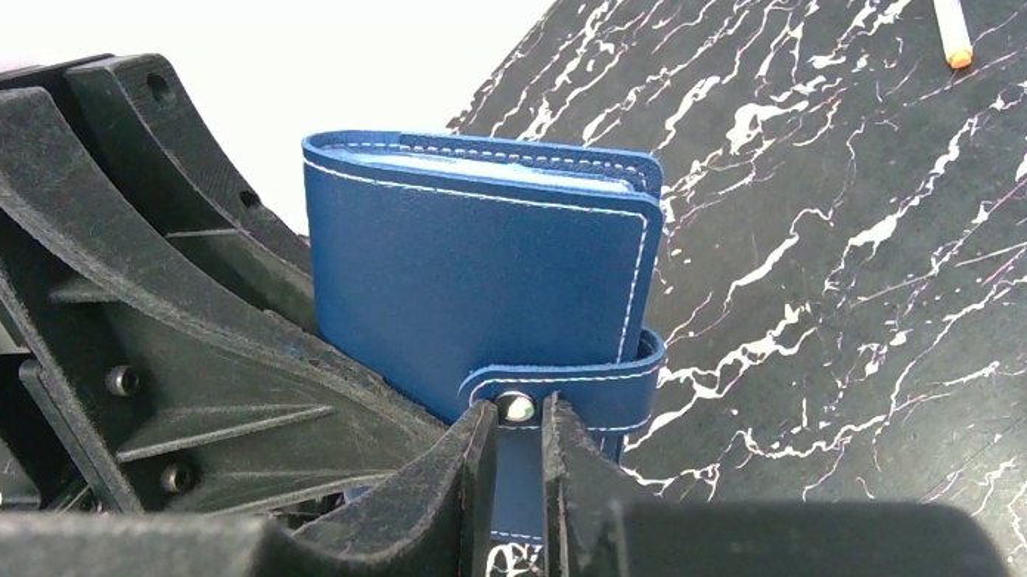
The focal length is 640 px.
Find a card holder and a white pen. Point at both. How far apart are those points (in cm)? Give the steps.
Card holder: pixel (486, 238), depth: about 12.8 cm
White pen: pixel (955, 36), depth: about 38.7 cm
Offset across the image: about 30.9 cm
Depth offset = 38.7 - 12.8 = 25.9 cm
Distance = sqrt(offset across the image^2 + depth offset^2) = sqrt(30.9^2 + 25.9^2) = 40.3 cm
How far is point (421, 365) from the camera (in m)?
0.147
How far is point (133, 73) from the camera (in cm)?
14.4
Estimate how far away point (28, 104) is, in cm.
11.8
